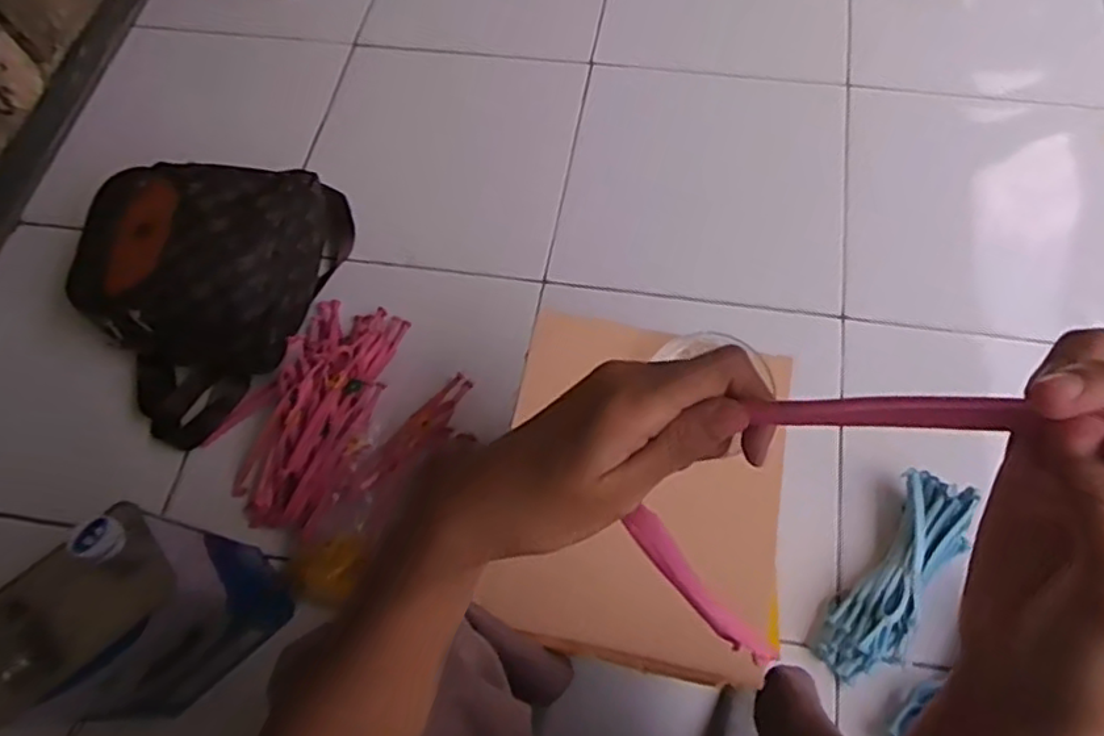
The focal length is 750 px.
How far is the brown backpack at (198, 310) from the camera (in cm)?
92.5
